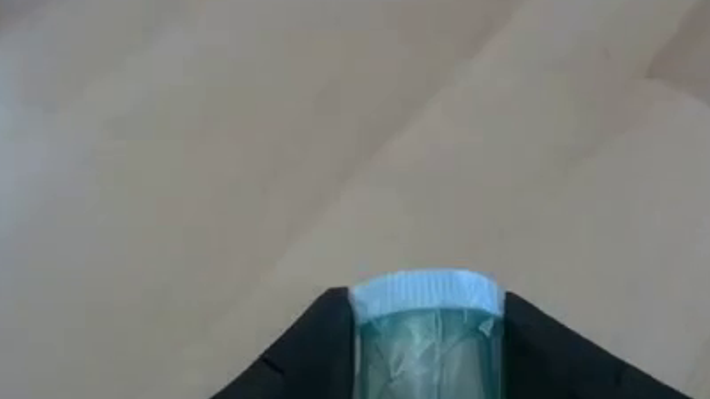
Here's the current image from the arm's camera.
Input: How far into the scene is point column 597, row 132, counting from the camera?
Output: 16.4 cm
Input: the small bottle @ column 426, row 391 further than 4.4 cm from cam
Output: Yep
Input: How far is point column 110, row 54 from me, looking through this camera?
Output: 19.8 cm
